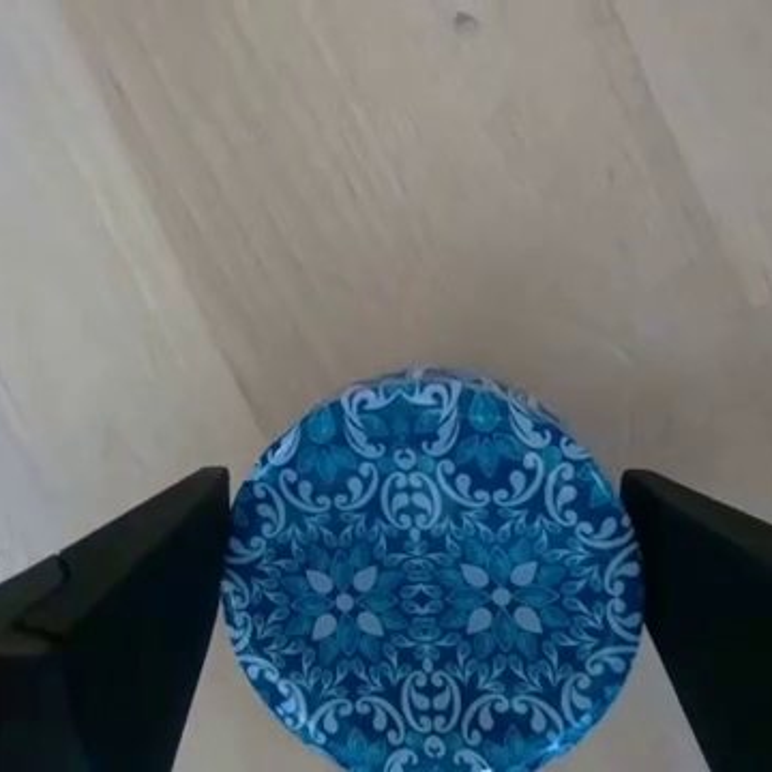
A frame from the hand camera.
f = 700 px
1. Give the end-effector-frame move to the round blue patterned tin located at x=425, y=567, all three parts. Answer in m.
0.003 to the left, 0.002 down, 0.015 back
